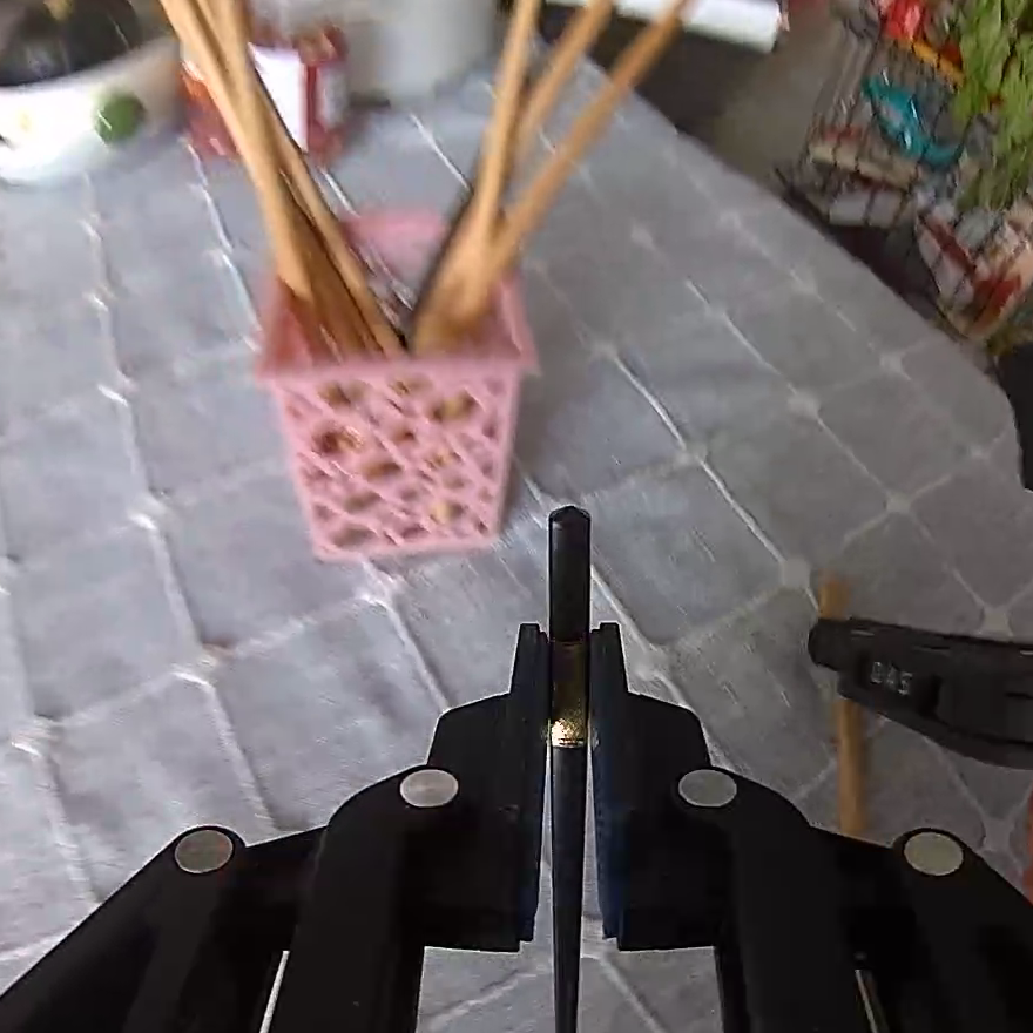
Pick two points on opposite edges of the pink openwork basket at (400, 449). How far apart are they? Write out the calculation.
Physical size ~ 6.8 cm
Edges: (283, 422), (516, 415)
Size in the image = sqrt((516 - 283)**2 + (422 - 415)**2) = 233 px
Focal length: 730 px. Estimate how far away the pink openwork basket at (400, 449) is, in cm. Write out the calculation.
Depth = focal length * physical size / size in the image = 730 * 6.8 / 233 = 21.3 cm
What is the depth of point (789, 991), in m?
0.05
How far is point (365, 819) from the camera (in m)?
0.07
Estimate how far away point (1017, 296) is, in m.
0.51
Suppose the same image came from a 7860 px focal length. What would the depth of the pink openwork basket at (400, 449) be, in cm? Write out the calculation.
Depth = focal length * physical size / size in the image = 7860 * 6.8 / 233 = 229.4 cm
